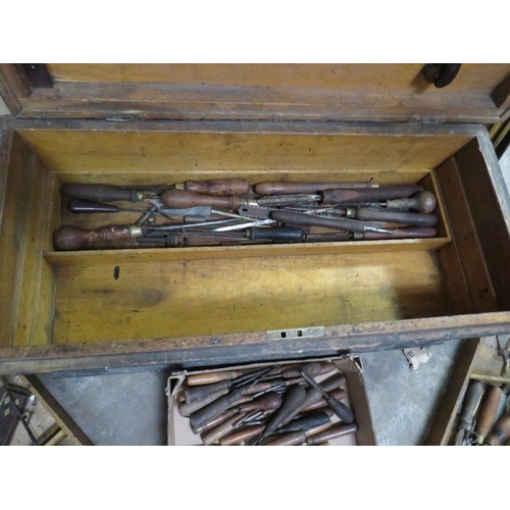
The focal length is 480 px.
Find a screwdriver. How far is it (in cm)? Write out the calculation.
Pixel: (332, 401)
Endpoints: (301, 371), (352, 421)
Span in the image = √((352 - 301)² + (421 - 371)²) = 71 px
True span ≈ 13.2 cm
Distance = focal length × true span / span in the image = 480 × 13.2 / 71 = 89.2 cm
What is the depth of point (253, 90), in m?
0.863
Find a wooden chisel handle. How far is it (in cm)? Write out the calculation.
Pixel: (305, 187)
Endpoints: (254, 189), (377, 185)
Span in the image = √((377 - 254)² + (189 - 185)²) = 123 px
True span ≈ 25.4 cm
Distance = focal length × true span / span in the image = 480 × 25.4 / 123 = 99.1 cm
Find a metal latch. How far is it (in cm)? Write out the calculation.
Pixel: (296, 334)
Endpoints: (265, 336), (324, 332)
Span in the image = √((324 - 265)² + (336 - 332)²) = 59 px
True span ≈ 9.2 cm
Distance = focal length × true span / span in the image = 480 × 9.2 / 59 = 74.8 cm
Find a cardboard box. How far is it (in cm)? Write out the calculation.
Pixel: (350, 387)
Endpoints: (168, 407), (366, 397)
Span in the image = √((366 - 168)² + (407 - 397)²) = 198 px
True span ≈ 36.6 cm
Distance = focal length × true span / span in the image = 480 × 36.6 / 198 = 88.7 cm
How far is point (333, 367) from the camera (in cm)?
92.5
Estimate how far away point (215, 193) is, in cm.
97.3
